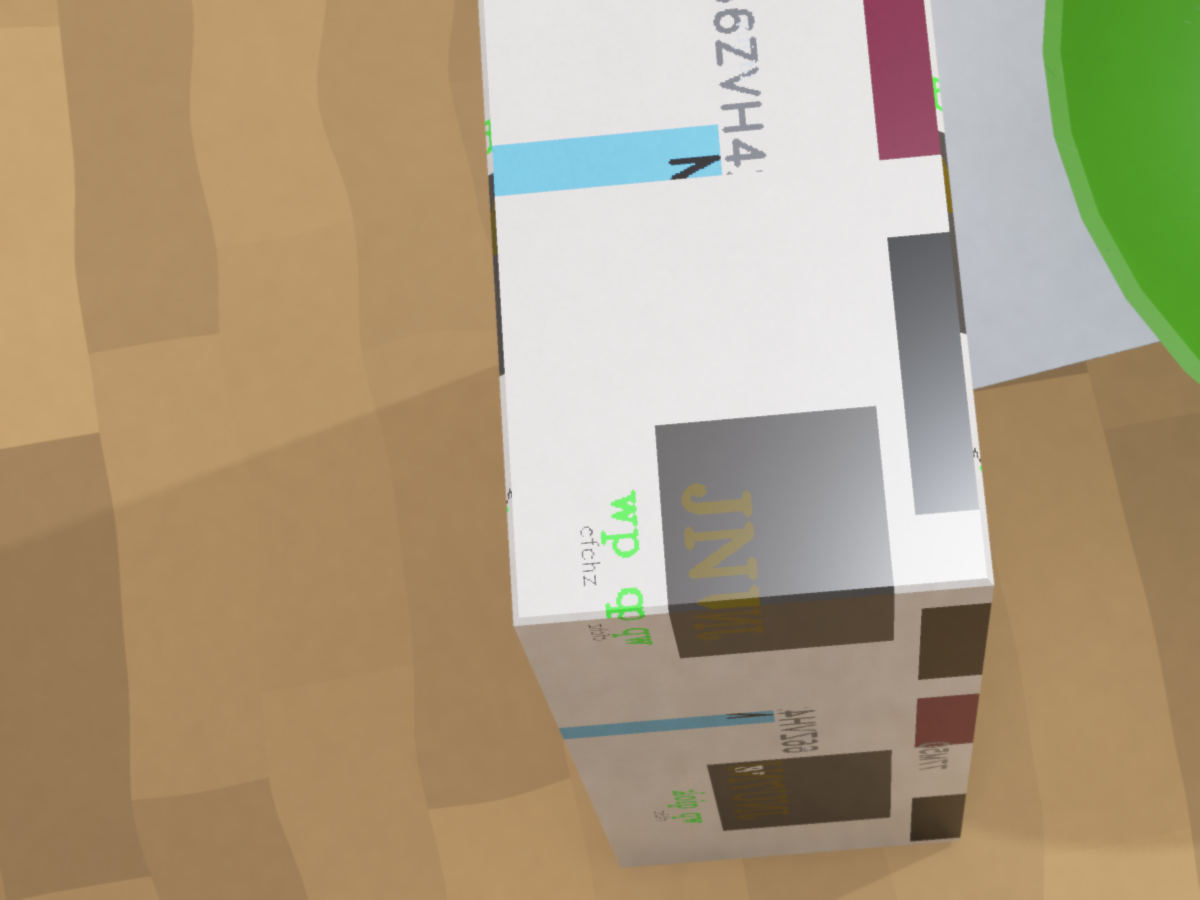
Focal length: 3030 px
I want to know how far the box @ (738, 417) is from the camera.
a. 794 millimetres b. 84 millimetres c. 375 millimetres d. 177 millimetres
c

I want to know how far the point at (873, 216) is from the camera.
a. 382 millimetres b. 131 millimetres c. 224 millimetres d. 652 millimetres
a

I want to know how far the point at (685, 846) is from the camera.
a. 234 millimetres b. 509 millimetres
b

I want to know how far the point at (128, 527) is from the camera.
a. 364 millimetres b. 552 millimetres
b

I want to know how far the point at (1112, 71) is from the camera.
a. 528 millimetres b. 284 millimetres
a

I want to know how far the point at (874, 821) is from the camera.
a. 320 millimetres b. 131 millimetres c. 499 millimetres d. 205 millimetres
c

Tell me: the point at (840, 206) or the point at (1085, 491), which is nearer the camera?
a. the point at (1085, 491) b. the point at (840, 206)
b

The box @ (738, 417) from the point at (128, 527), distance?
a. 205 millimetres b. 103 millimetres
a

